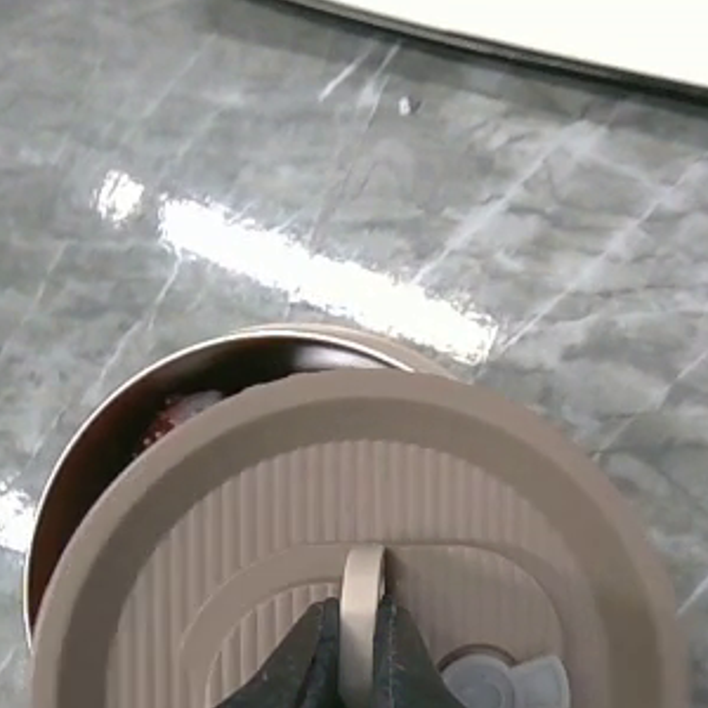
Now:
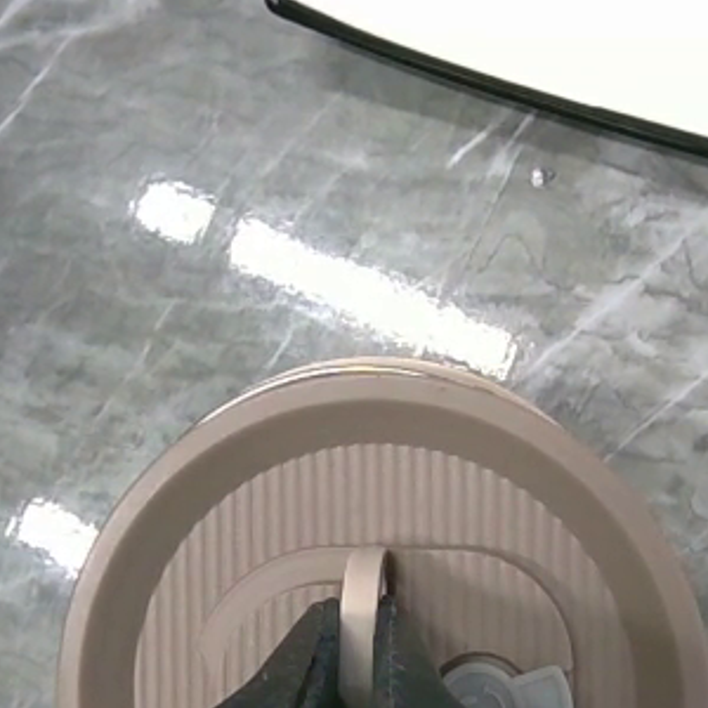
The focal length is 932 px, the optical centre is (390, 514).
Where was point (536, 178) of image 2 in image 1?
[404, 106]
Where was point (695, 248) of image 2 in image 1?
[555, 166]
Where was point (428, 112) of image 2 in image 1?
[299, 48]
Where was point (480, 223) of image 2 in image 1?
[351, 152]
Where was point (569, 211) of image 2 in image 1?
[436, 136]
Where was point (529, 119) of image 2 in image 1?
[395, 49]
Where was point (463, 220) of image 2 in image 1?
[336, 151]
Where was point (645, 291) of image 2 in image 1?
[509, 209]
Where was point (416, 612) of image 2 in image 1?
moved
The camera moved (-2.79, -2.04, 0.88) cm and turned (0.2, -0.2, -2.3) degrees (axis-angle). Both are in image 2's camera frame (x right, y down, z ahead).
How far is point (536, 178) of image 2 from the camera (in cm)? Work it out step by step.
Same point in image 1: (404, 106)
Lens distortion: small
Without the rotation = (404, 106) rotated by (-0.2, 0.2, 2.3) degrees = (424, 111)
Parallax in x = 424 - 536 = -112 px
Pixels from centre = 424 - 390 = 34 px
Depth = (focal length · move right - pixels from centre · move ahead) / parallax = (932 · (-2.79) - 34 · 0.88) / (-112) = (-2600.28 - 29.92) / (-112) = -2630.2 / (-112) = 23.5 cm
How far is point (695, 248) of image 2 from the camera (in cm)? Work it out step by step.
Same point in image 1: (555, 166)
Lens distortion: small
Without the rotation = (555, 166) rotated by (-0.2, 0.2, 2.3) degrees = (572, 176)
Parallax in x = 572 - 695 = -123 px
Pixels from centre = 572 - 390 = 182 px
Depth = (focal length · move right - pixels from centre · move ahead) / parallax = (932 · (-2.79) - 182 · 0.88) / (-123) = (-2600.28 - 160.16) / (-123) = -2760.44 / (-123) = 22.4 cm
